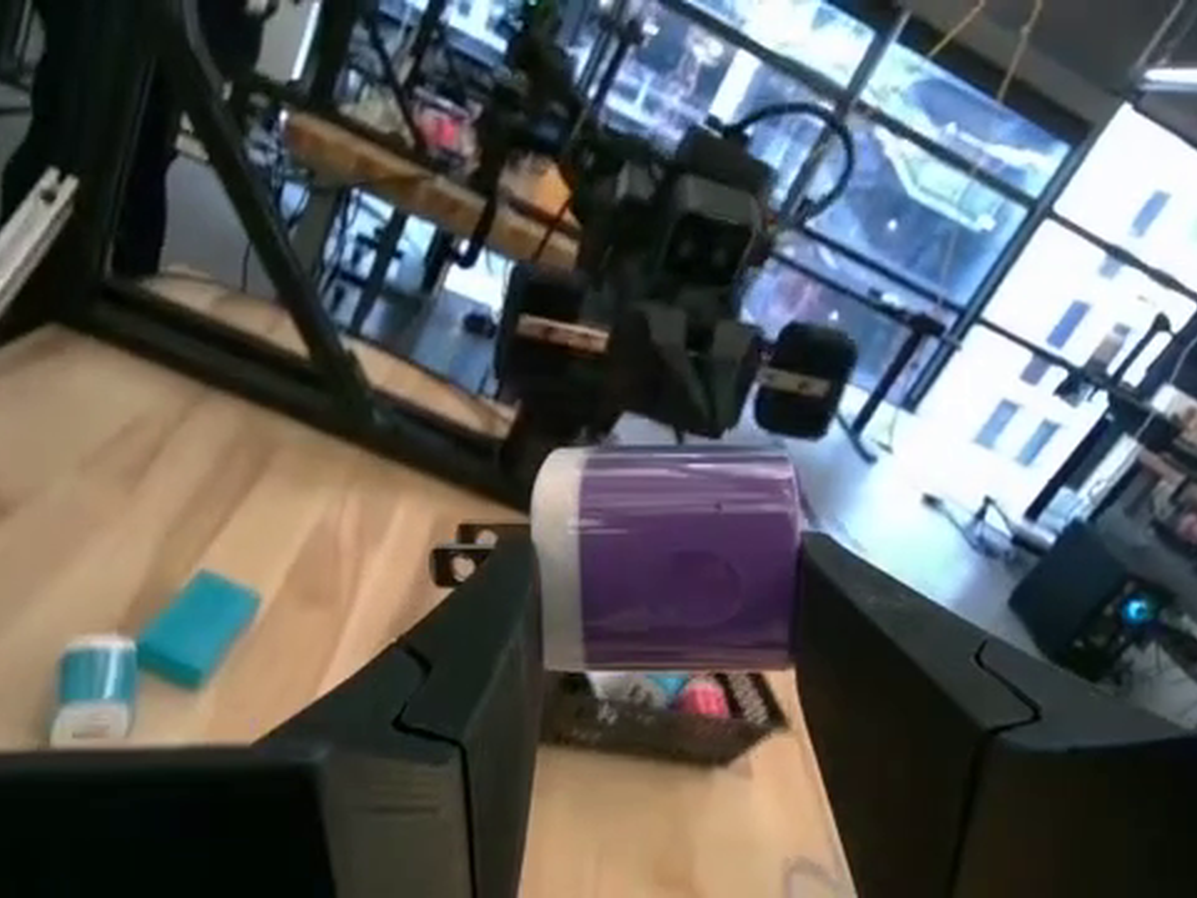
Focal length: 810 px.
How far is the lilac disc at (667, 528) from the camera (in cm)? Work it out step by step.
True size ≈ 3.1 cm
Endpoints: (667, 445), (667, 669)
Apparent size = 669 - 445 = 224 px
Distance = focal length * true size / apparent size = 810 * 3.1 / 224 = 11.2 cm
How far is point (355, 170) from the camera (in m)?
1.477
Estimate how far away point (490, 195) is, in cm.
153.8
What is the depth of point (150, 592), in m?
0.411
